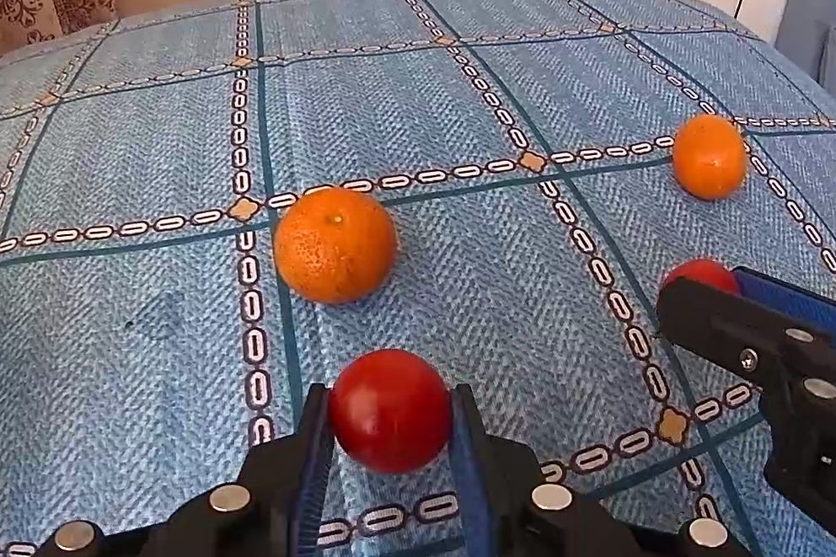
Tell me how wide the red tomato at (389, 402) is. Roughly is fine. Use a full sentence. The estimated width of the red tomato at (389, 402) is 0.03 m.
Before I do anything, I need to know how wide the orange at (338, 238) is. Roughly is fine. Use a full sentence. The orange at (338, 238) is approximately 0.04 m in width.
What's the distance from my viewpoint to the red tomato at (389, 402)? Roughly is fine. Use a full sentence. The camera sees the red tomato at (389, 402) at a depth of 0.11 m.
